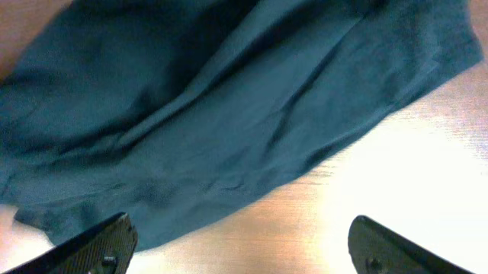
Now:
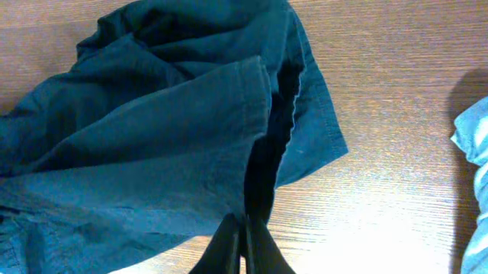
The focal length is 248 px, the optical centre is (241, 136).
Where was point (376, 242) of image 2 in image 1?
out of view
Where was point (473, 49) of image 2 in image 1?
out of view
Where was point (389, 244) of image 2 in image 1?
out of view
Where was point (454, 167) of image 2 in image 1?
out of view
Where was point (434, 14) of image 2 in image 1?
out of view
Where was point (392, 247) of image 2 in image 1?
out of view
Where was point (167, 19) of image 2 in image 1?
out of view
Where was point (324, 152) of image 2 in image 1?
[461, 60]
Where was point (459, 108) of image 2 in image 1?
out of view
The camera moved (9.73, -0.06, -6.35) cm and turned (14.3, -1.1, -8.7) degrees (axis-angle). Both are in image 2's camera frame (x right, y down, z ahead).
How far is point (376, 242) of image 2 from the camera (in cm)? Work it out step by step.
Match in image 1: out of view, so can't triangulate
Estimated depth ≈ 26.1 cm
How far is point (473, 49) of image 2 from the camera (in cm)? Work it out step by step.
Match in image 1: out of view, so can't triangulate
Estimated depth ≈ 23.8 cm
